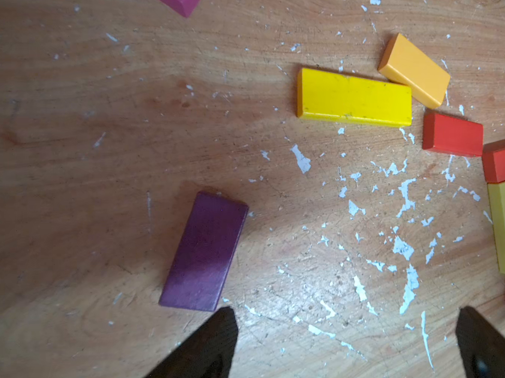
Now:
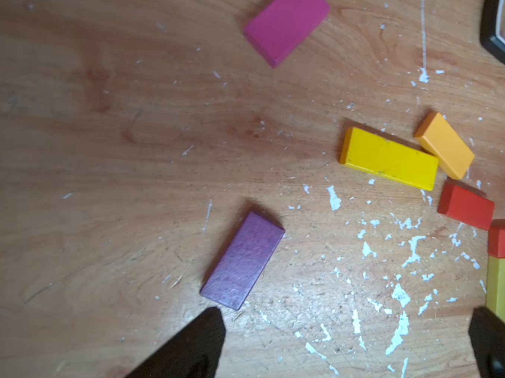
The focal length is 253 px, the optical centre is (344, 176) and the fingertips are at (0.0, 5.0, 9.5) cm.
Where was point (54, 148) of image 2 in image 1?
out of view
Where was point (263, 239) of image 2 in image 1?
[225, 224]
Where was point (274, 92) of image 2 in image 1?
[195, 47]
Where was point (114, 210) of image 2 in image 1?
[21, 233]
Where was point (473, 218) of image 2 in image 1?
[462, 147]
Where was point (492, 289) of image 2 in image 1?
[498, 218]
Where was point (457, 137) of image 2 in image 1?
[428, 60]
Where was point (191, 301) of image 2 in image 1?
[156, 316]
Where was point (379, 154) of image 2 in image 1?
[341, 96]
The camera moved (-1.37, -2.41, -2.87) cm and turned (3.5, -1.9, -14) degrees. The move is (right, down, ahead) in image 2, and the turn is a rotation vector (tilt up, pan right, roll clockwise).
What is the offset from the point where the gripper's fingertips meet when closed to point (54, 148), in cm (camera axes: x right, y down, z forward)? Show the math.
In image 1: out of view, so can't triangulate
Estimated depth ≈ 14.4 cm
Right of the camera ≈ -16.7 cm
Down from the camera ≈ -1.5 cm
From the fingertips = (right, down, depth) − fingertips = (-16.7, -1.5, 14.4) − (0.0, 5.0, 9.5) = (-16.7, -6.5, 4.9) cm
Between the fingers? no
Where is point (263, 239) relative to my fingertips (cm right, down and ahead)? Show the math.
In image 1: (225, 224)
Lens distortion: small
With the camera's turn undone = (225, 224) rotated by (-3.5, 1.9, 14) degrees = (224, 210)
Shift in x = 224 − 263 = -39 px
Pixels from centre = 224 − 344 = -120 px
Depth = (focal length × move right − pixels from centre × move ahead) ÷ shift = (253 × (-1.37) − (-120) × (-2.87)) ÷ (-39) = (-346.61 − 344.4) ÷ (-39) = -691.01 ÷ (-39) = 17.7 cm
Right of the camera ≈ -5.7 cm
Down from the camera ≈ 4.1 cm
From the fingertips = (right, down, depth) − fingertips = (-5.7, 4.1, 17.7) − (0.0, 5.0, 9.5) = (-5.7, -0.9, 8.2) cm
Between the fingers? no
